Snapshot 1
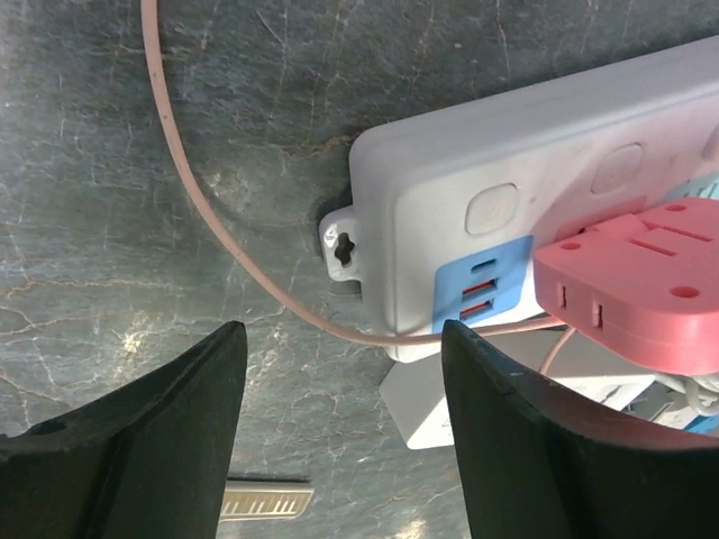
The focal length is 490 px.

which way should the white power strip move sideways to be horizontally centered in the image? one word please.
Left

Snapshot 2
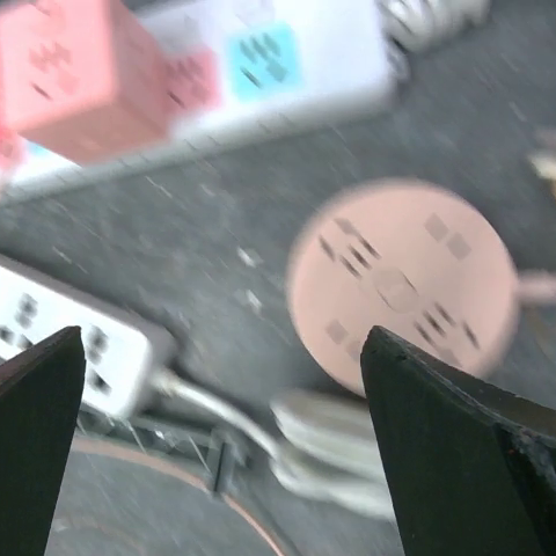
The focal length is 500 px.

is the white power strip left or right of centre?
Left

